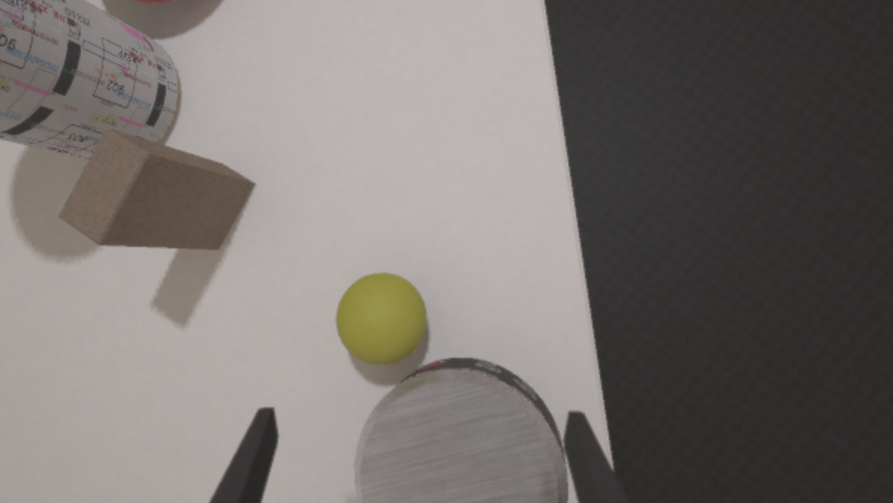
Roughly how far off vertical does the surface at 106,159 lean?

~90°

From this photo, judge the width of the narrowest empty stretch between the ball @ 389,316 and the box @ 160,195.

~7.6 cm

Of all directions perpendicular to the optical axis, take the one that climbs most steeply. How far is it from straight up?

~81°

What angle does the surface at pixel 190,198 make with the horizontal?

~90°

